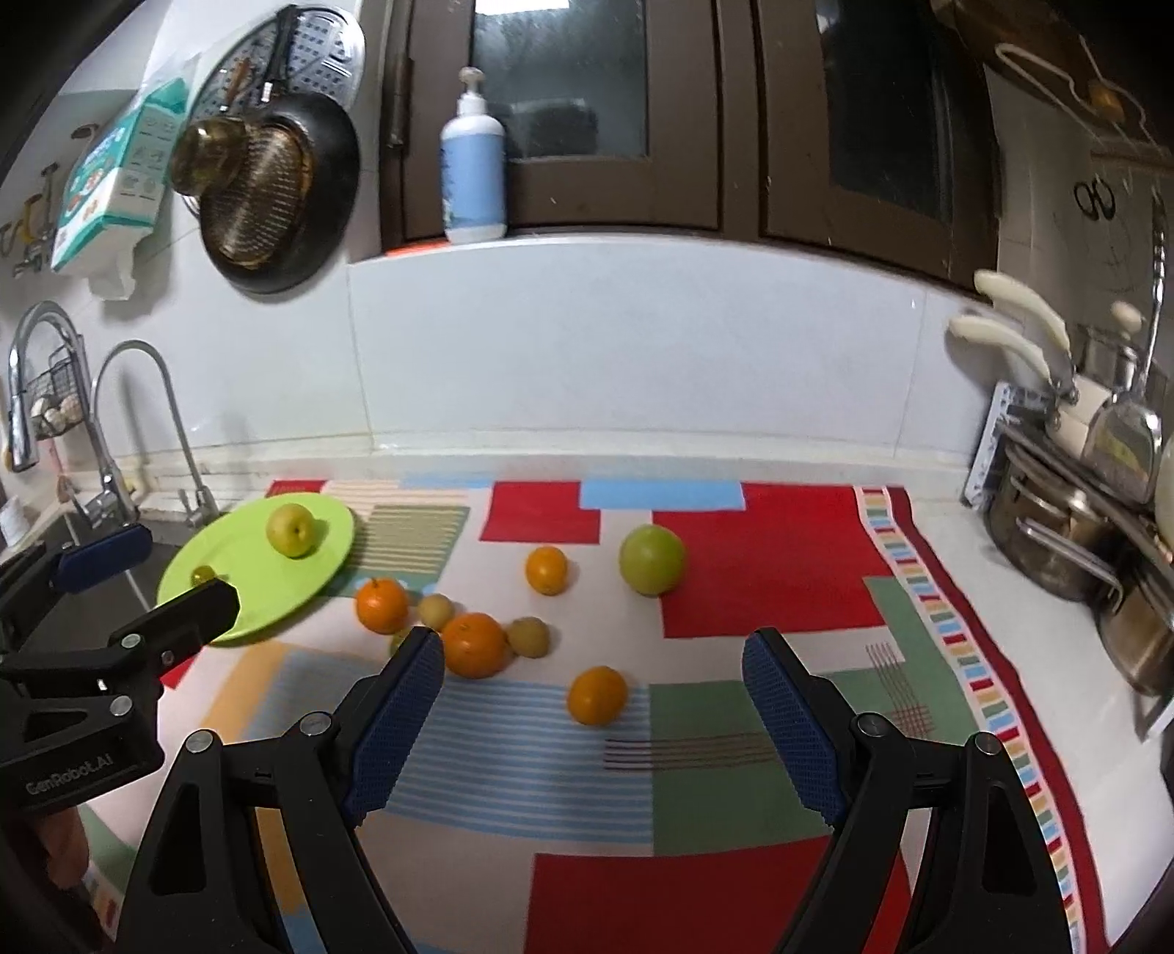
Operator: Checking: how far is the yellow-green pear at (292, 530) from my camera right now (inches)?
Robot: 13.0
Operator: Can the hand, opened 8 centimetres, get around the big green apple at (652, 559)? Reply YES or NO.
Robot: YES
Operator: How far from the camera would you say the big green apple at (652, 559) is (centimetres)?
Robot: 30.8
